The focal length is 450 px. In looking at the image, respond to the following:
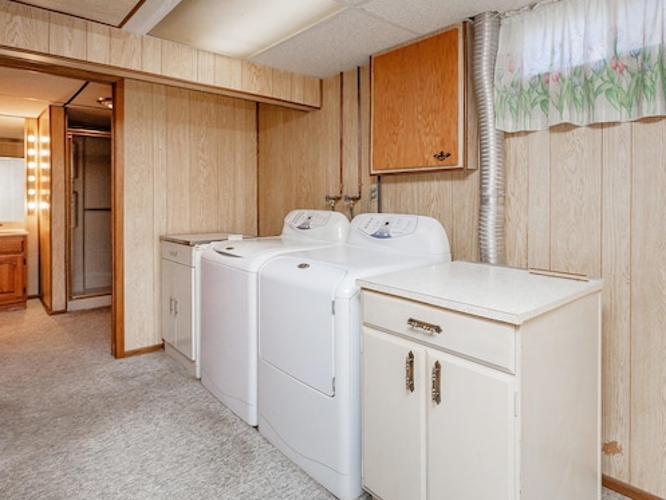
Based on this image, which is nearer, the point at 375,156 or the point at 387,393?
the point at 387,393

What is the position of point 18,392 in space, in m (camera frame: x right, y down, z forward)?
(-2.02, 0.91, 2.96)

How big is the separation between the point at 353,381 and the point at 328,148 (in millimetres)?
2046

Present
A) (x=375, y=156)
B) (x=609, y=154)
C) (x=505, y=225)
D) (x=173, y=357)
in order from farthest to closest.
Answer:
(x=173, y=357) > (x=375, y=156) > (x=505, y=225) > (x=609, y=154)

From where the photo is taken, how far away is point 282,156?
3918mm

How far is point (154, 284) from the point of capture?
367 centimetres

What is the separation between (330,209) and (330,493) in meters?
2.00

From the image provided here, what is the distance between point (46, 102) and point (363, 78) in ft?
11.7

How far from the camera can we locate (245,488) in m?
1.97

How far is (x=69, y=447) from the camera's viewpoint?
2.31 metres

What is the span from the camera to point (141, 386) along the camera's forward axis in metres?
3.03

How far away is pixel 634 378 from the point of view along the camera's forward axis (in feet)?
6.04

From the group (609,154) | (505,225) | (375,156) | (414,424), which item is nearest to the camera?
(414,424)

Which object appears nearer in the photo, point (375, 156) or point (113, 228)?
point (375, 156)

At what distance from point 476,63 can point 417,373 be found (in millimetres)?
1577

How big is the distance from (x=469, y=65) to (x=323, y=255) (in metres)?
1.26

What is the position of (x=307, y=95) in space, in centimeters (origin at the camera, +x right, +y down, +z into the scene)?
(-19, -117, 341)

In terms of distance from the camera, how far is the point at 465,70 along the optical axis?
232cm

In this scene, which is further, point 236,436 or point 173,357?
point 173,357

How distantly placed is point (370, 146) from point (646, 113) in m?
1.54

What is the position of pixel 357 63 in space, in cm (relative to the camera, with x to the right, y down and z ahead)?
(17, -126, 304)

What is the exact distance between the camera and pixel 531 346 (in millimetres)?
1322

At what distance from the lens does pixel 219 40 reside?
9.13ft
